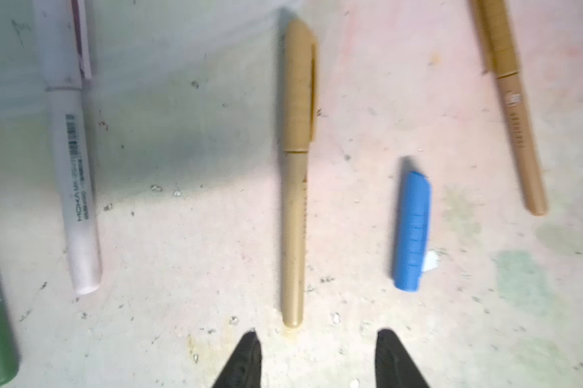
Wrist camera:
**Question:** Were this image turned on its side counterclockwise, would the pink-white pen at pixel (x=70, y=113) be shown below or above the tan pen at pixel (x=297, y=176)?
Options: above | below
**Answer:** below

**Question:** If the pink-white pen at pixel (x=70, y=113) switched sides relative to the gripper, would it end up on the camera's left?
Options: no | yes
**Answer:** no

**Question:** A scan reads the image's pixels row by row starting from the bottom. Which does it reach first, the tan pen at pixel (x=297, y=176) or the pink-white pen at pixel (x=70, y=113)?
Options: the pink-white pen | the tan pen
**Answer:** the tan pen

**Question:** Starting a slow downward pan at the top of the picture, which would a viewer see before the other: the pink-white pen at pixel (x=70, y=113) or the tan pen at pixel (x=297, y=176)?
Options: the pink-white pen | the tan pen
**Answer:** the pink-white pen

